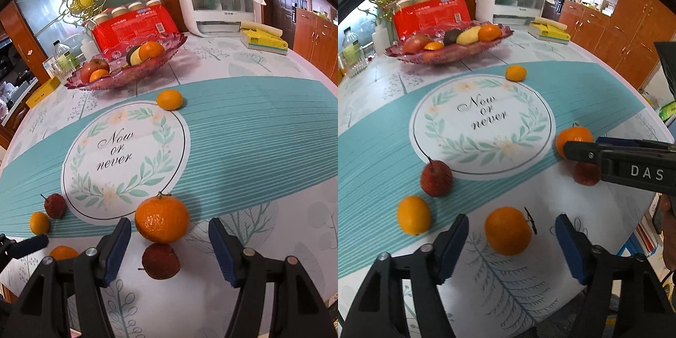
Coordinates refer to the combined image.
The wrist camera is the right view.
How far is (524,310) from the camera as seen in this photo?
0.343ft

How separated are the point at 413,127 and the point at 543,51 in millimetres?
400

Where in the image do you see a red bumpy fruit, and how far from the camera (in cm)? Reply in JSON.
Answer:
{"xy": [436, 182], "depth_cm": 12.9}

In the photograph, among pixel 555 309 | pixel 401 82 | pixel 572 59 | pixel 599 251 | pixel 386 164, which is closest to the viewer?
pixel 599 251

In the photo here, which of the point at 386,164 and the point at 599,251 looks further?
the point at 386,164

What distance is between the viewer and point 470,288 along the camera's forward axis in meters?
0.11

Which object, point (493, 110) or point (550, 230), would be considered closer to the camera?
point (550, 230)

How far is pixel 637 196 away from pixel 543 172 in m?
0.16

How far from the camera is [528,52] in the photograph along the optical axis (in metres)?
0.34

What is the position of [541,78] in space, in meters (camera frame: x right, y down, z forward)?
(0.067, -0.178, 0.272)

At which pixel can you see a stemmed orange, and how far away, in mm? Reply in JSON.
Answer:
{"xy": [508, 229], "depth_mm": 111}

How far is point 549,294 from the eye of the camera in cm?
11.4

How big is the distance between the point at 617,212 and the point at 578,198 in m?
0.06

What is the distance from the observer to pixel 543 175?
6.80 inches

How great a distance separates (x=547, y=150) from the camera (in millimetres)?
190

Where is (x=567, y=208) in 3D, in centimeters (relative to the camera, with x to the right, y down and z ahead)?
(6.4, 4.2, 15.8)

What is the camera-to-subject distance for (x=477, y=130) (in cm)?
19.0

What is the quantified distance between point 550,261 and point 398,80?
395mm

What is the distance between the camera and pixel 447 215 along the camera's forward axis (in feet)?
0.46
